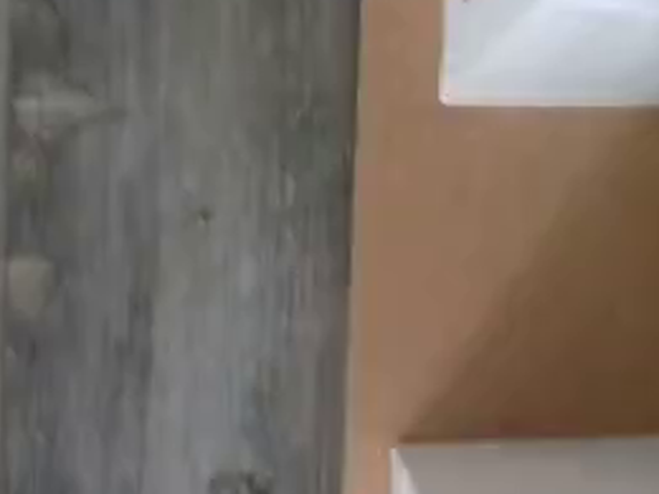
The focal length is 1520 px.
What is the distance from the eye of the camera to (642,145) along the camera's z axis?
1.153ft

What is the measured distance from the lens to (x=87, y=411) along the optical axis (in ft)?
1.373

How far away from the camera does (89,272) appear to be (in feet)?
1.375

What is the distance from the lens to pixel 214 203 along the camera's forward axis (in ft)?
1.382

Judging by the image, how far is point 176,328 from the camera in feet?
1.379

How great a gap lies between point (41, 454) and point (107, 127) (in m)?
0.090

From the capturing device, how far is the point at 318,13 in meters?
0.424

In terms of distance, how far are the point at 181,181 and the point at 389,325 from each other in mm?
95

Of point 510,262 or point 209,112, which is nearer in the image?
point 510,262

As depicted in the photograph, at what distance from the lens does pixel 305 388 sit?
422mm

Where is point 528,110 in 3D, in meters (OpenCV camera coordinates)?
(0.046, -0.032, 0.352)

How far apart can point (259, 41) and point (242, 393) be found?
9.7cm

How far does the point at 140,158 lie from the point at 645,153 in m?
0.143

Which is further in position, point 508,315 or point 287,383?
point 287,383

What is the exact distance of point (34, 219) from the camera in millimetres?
419

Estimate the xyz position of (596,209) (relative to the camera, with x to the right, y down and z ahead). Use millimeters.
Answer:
(62, -9, 351)

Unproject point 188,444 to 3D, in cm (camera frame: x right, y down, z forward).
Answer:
(-3.8, 5.4, 42.0)

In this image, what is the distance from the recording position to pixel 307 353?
0.422 metres

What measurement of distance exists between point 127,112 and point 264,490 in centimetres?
11.0

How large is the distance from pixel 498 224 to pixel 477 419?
45 mm
